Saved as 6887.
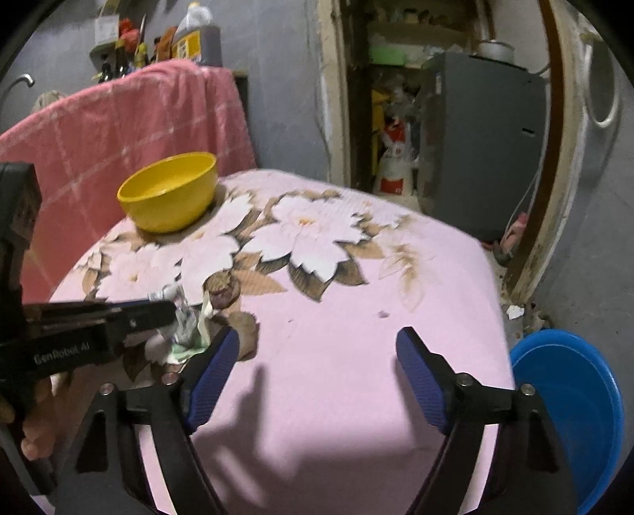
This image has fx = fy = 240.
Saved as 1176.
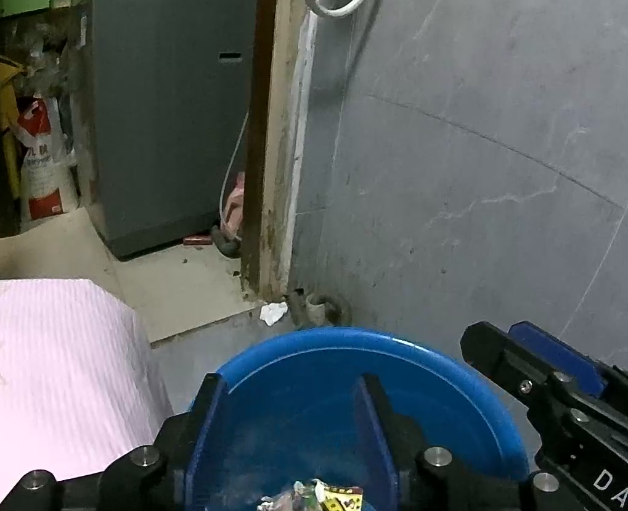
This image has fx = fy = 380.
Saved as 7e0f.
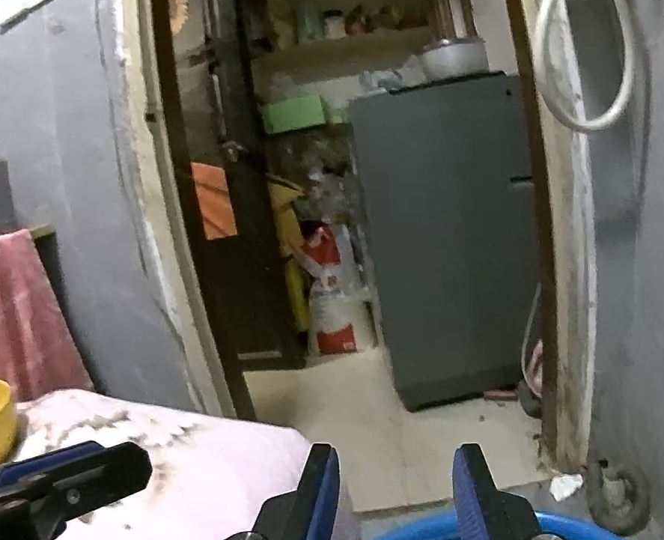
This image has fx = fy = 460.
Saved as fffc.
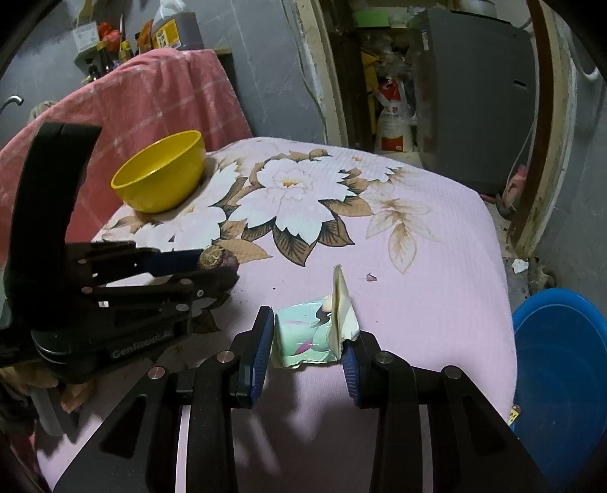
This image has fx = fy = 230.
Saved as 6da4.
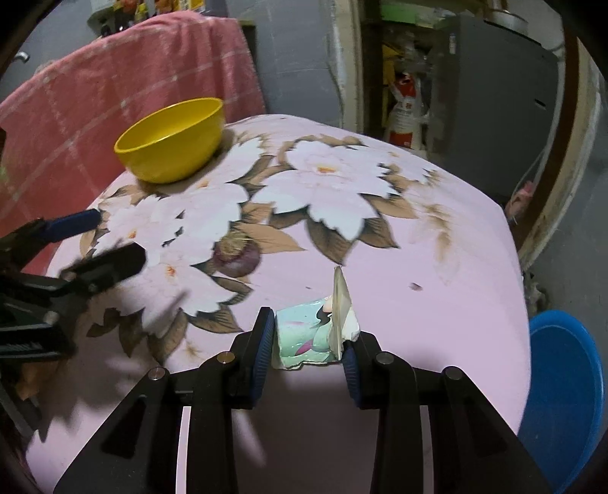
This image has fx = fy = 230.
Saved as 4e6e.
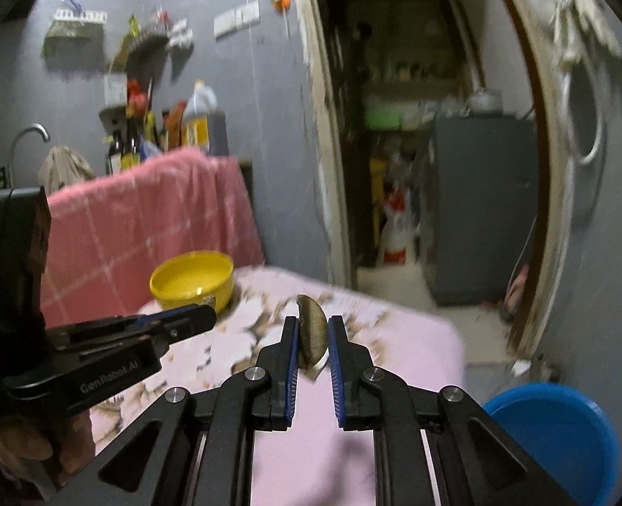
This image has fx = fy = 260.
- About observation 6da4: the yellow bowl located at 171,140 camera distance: 17.0 centimeters
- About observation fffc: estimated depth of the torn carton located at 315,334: 10.7 centimeters
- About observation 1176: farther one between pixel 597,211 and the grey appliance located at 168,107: the grey appliance located at 168,107
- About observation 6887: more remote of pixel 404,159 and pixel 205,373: pixel 404,159
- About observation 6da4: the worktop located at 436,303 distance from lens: 11.3 centimeters
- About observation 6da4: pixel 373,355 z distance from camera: 7.9 centimeters
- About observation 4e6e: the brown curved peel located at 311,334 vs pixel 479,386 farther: pixel 479,386
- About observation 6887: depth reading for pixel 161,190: 29.5 centimeters
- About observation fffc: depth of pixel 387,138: 124.4 centimeters
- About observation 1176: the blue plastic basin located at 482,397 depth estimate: 29.2 centimeters
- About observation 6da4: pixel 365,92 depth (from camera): 51.1 centimeters
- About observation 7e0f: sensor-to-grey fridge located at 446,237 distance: 108.7 centimeters
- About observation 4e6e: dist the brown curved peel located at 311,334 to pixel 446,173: 97.5 centimeters
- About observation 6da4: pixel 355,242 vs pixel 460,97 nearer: pixel 355,242
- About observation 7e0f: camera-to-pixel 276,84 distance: 189.1 centimeters
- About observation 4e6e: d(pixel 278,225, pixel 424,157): 79.8 centimeters
